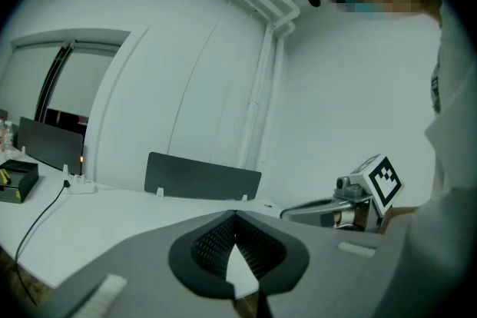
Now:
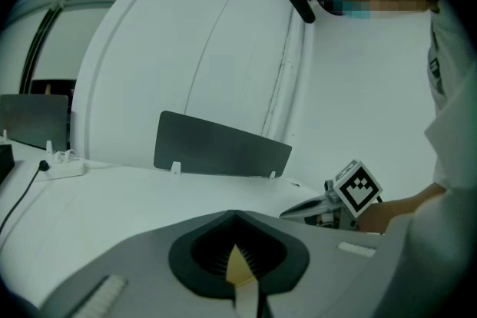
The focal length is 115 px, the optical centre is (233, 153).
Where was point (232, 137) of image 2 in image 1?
[203, 168]
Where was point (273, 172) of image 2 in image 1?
[245, 195]
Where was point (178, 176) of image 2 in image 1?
[162, 198]
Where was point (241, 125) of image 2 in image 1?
[215, 157]
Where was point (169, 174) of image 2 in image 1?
[155, 197]
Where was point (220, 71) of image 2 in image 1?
[195, 117]
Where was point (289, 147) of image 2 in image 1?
[259, 174]
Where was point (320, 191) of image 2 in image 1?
hidden
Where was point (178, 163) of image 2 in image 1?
[161, 189]
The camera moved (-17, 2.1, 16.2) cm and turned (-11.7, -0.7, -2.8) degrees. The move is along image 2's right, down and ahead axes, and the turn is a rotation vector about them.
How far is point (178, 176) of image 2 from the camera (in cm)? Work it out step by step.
In image 1: (162, 198)
Lens distortion: too large to triangulate
Estimated depth ≈ 46.5 cm
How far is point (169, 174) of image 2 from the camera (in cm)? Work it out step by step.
In image 1: (155, 197)
Lens distortion: too large to triangulate
Estimated depth ≈ 44.9 cm
